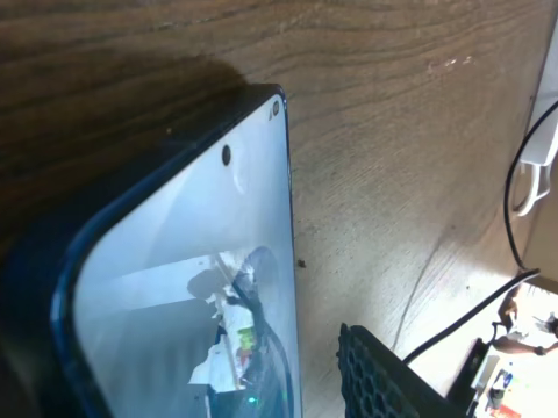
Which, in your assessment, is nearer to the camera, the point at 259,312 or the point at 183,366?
the point at 183,366

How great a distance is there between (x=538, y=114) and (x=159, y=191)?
0.45 m

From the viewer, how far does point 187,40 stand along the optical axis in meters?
0.08

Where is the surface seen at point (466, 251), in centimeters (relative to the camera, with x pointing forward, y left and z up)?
(33.7, -16.6, -3.8)

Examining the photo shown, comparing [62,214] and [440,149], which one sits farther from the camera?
[440,149]

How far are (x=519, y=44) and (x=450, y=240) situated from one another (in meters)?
0.15

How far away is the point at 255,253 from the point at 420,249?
0.558 feet

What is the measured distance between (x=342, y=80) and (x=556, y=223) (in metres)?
0.87

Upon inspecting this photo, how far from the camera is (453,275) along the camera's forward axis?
0.33m

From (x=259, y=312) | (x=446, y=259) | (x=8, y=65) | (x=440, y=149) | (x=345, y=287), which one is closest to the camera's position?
(x=8, y=65)

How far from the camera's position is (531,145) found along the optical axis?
1.323 ft

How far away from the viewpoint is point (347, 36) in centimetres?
11.8

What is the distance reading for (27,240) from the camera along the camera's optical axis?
0.06m

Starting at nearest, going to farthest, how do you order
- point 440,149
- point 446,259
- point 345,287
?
1. point 345,287
2. point 440,149
3. point 446,259

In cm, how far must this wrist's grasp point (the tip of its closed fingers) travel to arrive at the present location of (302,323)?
5.4

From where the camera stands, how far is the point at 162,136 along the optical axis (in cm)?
7.8

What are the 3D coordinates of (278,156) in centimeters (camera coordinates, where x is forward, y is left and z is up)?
(9.4, 0.0, 1.3)

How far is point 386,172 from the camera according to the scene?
0.17 meters

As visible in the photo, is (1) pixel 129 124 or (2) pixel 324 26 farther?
(2) pixel 324 26

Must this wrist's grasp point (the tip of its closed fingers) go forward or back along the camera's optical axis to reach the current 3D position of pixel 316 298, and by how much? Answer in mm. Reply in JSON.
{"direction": "forward", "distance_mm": 55}

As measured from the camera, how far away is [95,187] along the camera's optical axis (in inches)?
2.56

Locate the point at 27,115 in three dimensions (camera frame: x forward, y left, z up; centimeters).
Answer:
(5.9, 4.0, 1.5)

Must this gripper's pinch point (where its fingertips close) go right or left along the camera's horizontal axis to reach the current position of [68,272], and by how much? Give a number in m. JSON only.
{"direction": "left", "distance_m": 0.025}

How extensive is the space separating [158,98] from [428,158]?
16.1 cm

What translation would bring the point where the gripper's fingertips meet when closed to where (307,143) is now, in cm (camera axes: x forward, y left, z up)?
(2.2, -1.2, 5.4)

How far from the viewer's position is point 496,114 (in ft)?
0.93

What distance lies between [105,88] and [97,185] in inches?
0.69
